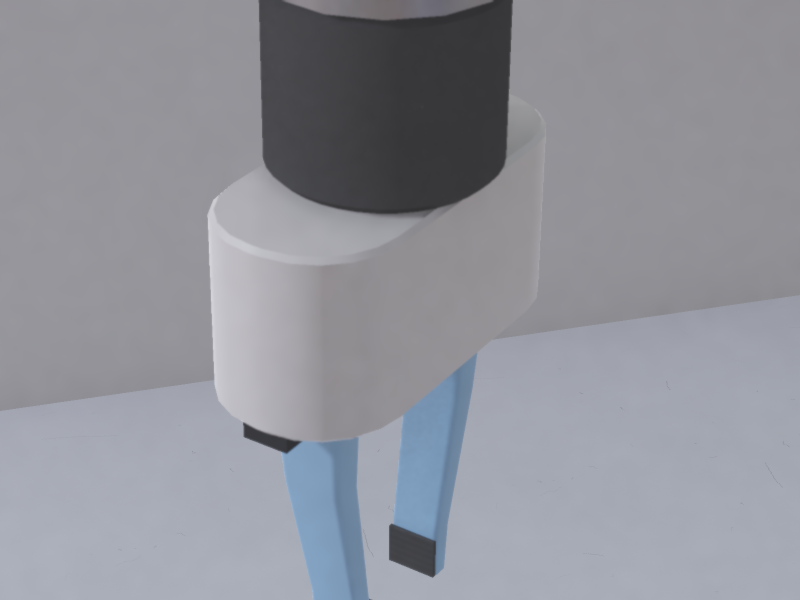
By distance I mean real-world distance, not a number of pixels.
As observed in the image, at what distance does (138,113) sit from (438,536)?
1.533 ft

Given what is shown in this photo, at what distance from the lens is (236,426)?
1.132 meters

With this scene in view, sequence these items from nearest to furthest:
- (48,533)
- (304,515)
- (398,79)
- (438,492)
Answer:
(398,79)
(304,515)
(438,492)
(48,533)

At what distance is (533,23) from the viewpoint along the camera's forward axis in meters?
1.127

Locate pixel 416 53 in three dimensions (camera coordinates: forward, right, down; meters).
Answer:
(0.543, 0.004, -0.065)

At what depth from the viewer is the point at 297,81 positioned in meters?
0.556

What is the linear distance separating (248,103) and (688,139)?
26.5cm

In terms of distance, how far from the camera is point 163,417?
1.140 meters

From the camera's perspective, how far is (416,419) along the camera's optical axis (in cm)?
67.2

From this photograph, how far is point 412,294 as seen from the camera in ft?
1.875

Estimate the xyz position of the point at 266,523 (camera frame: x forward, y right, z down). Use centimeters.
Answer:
(105.0, -6.8, 11.5)

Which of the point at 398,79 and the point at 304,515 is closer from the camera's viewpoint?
the point at 398,79

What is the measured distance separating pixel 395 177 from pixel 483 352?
2.126ft

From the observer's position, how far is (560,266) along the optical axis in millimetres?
1206

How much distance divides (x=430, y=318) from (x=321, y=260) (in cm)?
5.0

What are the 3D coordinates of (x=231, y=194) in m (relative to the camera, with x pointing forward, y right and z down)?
(0.579, -0.048, -0.030)

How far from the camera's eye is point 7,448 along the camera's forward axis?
111.3 cm

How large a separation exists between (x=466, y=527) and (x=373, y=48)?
53.9cm

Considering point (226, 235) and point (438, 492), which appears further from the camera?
point (438, 492)

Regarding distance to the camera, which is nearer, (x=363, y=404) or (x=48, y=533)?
(x=363, y=404)

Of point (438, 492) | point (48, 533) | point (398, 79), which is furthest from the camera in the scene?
point (48, 533)

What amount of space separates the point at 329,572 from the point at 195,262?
0.517 m

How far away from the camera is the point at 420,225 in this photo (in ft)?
1.856
